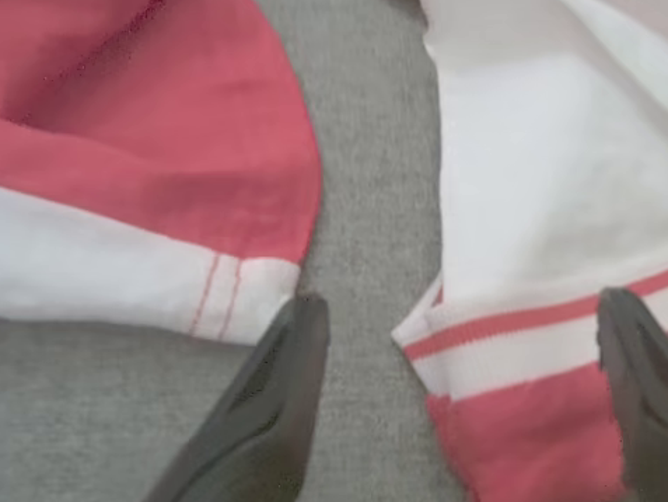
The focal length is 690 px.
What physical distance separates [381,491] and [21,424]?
6.7cm

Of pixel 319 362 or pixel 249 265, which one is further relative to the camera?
pixel 249 265

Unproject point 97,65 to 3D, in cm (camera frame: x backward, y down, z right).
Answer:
(-18.1, -4.6, -5.7)

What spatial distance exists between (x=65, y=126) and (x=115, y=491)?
8.5 centimetres

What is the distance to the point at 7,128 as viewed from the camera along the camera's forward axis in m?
0.15

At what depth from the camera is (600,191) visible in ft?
0.46

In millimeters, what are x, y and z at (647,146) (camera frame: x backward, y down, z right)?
(-145, -24, 70)

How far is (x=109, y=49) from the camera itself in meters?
0.18

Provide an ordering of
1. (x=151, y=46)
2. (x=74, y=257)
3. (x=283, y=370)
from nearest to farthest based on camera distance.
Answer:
1. (x=283, y=370)
2. (x=74, y=257)
3. (x=151, y=46)

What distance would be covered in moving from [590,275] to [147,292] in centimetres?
8.8

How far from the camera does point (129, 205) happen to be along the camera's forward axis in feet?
0.48

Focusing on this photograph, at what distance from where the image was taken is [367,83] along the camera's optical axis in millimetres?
186

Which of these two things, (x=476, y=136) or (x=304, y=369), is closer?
(x=304, y=369)

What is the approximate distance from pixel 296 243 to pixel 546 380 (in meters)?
0.06

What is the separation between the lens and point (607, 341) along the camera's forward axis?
0.09 metres

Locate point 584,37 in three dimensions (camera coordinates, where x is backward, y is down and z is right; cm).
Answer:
(-15.4, -5.1, 5.9)

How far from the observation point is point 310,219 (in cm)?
15.6

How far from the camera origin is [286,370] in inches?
3.52

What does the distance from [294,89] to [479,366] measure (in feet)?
0.30

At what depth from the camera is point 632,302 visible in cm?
9.2

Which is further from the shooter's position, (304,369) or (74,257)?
(74,257)

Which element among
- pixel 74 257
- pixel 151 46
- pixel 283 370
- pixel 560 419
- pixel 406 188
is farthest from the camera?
pixel 151 46

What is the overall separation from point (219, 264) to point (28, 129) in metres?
0.05
